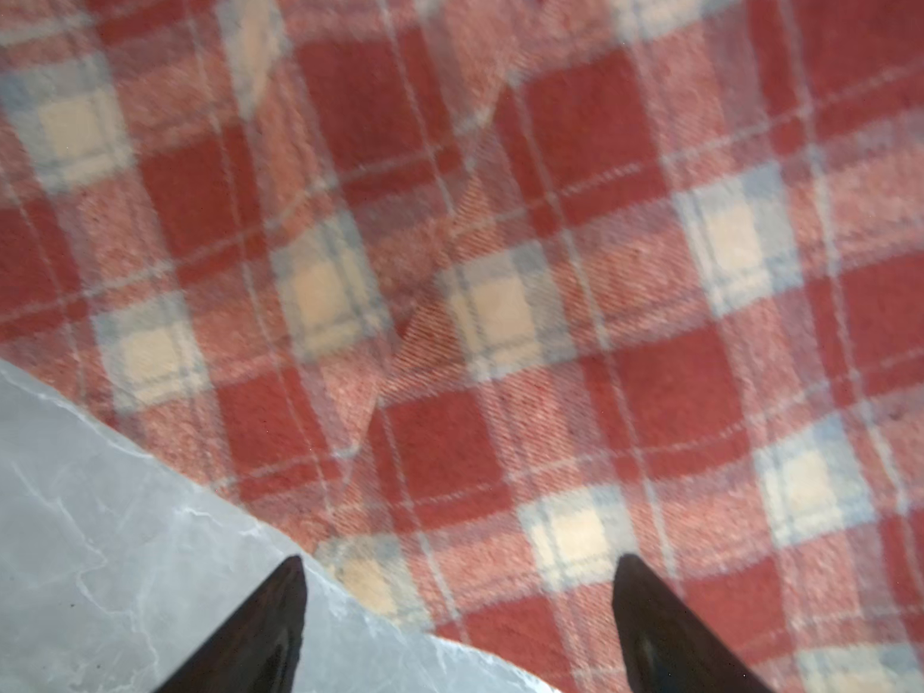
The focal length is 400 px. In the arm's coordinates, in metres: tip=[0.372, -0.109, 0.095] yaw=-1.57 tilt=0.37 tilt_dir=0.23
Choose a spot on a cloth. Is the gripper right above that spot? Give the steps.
Cloth: at (534, 289)
Going straight down, the gripper lands at: (474, 462)
Error right in the picture ~ 0.022 m
Error up in the picture ~ 0.067 m
Picture right, in the arm's axes = (cos(yaw), sin(yaw)) = (cos(-1.57), sin(-1.57)) = (0.001, -1.000)
Picture up, in the arm's axes = (-sin(yaw), cos(yaw)) = (1.000, 0.001)
Move = error right * picture right + error up * picture up = 0.022 * (0.001, -1.000) + 0.067 * (1.000, 0.001) = (0.067, -0.022) m
Goal = tip + move = (0.372, -0.109) + (0.067, -0.022) = (0.439, -0.131) m
Distance to move = sqrt(0.067**2 + (-0.022)**2) = 0.071 m
Lined up (within 0.02 m)? 0.071 >= 0.02, so no
